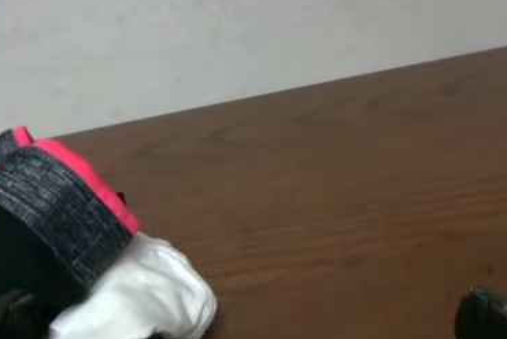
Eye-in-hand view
Prompt: Which direction, left or right, aligns the end effector with the white garment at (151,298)? Reply in plain English.
Response: It's left for the white garment.

Prompt: How much does the wrist need to advance for the fingertips to be even with the white garment? I need it in millimetres. Reply in plain English.
Response: That'd be 112 millimetres.

